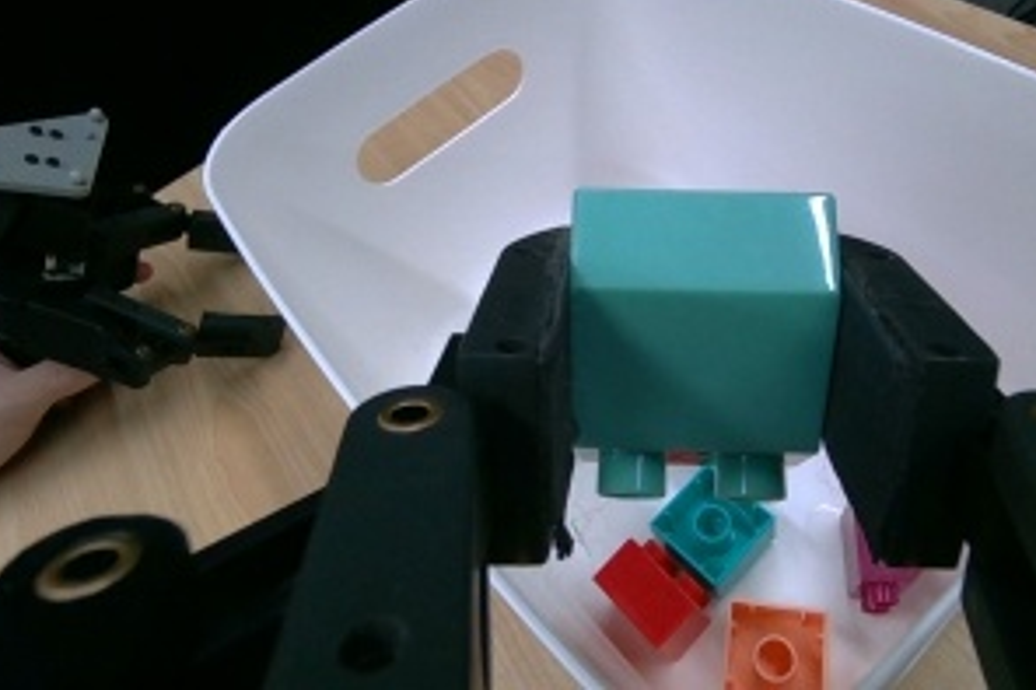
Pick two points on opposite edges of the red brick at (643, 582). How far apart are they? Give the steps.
Physical size ≈ 3.7 cm
Endpoints: (613, 552), (695, 634)
Size in the image = √((695 − 613)² + (634 − 552)²) = 116 px
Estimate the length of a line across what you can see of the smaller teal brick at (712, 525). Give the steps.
Physical size ≈ 3.4 cm
Endpoints: (679, 492), (749, 562)
Size in the image = √((749 − 679)² + (562 − 492)²) = 99 px
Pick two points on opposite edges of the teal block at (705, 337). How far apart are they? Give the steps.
Physical size ≈ 3.5 cm
Endpoints: (705, 190), (705, 450)
Size in the image = 450 − 190 = 260 px
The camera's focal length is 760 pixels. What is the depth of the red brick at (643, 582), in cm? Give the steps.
Distance from the camera = focal length × physical size ÷ size in the image = 760 × 3.7 ÷ 116 = 24.2 cm
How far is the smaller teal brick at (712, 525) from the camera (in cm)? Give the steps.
Distance from the camera = focal length × physical size ÷ size in the image = 760 × 3.4 ÷ 99 = 26.1 cm
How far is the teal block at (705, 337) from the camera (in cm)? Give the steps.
Distance from the camera = focal length × physical size ÷ size in the image = 760 × 3.5 ÷ 260 = 10.2 cm
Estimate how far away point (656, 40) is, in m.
0.32
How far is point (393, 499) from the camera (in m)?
0.06
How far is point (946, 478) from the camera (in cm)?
7.8
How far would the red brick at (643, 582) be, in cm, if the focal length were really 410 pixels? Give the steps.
Distance from the camera = focal length × physical size ÷ size in the image = 410 × 3.7 ÷ 116 = 13.1 cm
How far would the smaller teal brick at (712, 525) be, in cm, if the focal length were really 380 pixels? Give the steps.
Distance from the camera = focal length × physical size ÷ size in the image = 380 × 3.4 ÷ 99 = 13.1 cm
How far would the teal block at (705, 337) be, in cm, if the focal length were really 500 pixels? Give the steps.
Distance from the camera = focal length × physical size ÷ size in the image = 500 × 3.5 ÷ 260 = 6.7 cm
